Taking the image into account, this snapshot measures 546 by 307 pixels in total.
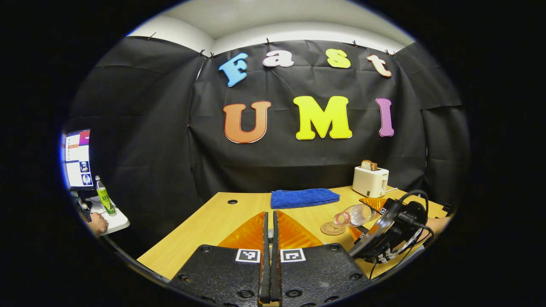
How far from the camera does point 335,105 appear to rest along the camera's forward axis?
708 millimetres

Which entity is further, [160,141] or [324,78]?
[324,78]

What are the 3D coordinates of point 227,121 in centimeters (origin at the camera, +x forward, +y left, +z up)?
(79.3, 27.8, 22.3)

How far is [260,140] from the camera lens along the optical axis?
76.1 cm

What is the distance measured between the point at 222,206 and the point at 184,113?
704 mm

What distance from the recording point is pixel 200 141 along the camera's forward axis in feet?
2.581

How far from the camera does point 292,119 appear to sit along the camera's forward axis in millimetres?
749

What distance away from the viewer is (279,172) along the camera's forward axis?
0.739 metres

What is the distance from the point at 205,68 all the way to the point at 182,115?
519 millimetres

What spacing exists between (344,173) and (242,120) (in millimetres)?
700

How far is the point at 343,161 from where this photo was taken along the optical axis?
70.1 cm

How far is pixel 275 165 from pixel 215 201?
1.257ft

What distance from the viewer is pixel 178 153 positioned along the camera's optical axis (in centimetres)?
69.5

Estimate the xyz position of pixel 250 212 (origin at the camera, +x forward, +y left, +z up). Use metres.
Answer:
(0.523, 0.096, -0.280)

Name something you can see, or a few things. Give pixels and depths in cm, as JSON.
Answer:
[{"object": "folded blue cloth", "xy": [304, 198], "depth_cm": 58.7}, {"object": "white toaster", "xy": [370, 180], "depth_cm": 52.2}]

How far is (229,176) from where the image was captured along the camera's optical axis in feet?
2.554
